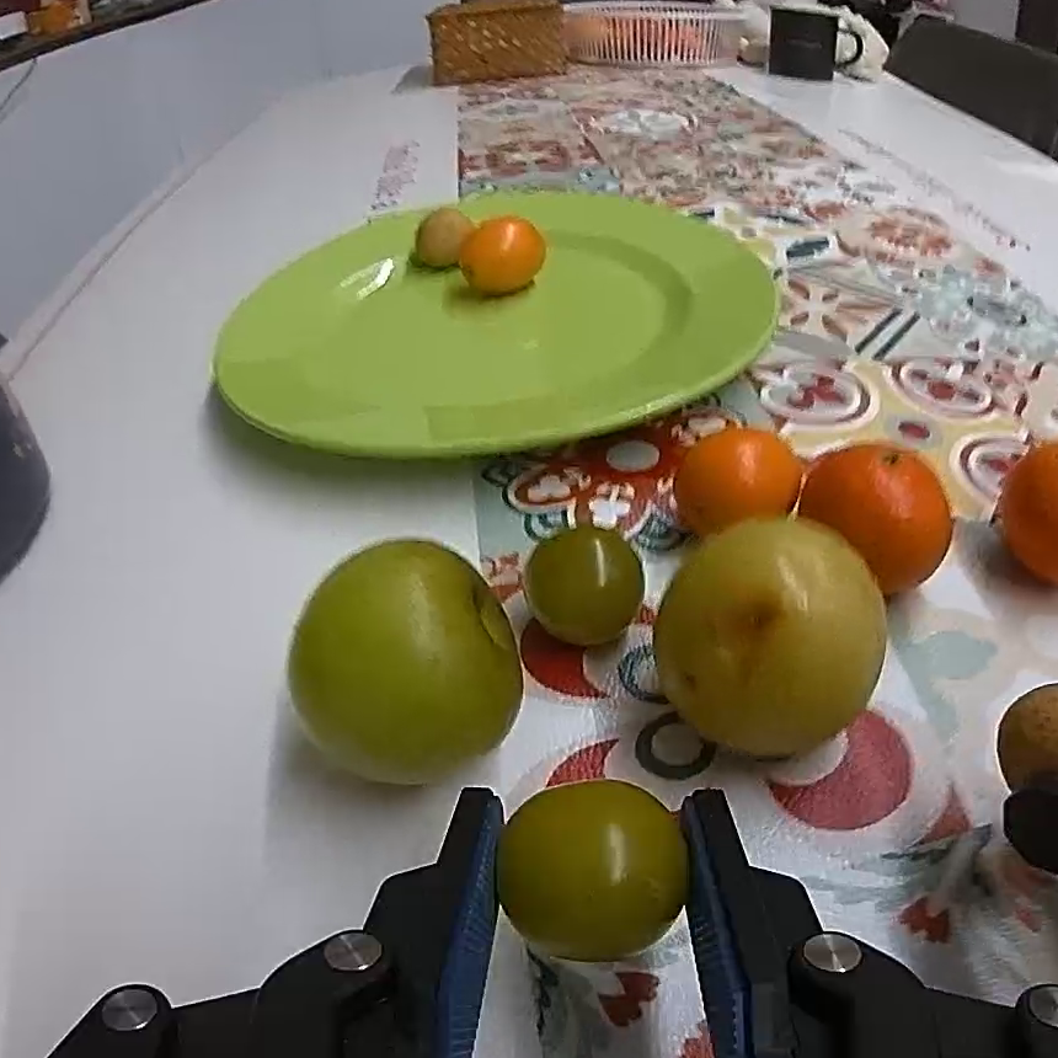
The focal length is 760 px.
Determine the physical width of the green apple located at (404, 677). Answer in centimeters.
4.7cm.
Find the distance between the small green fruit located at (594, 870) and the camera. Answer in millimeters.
104mm.
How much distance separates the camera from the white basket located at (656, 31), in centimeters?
71.6cm.
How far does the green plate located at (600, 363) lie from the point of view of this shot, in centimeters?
25.5cm.
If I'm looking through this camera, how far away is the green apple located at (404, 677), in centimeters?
13.1cm.
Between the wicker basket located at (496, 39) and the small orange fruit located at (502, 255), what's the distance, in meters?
0.658m.
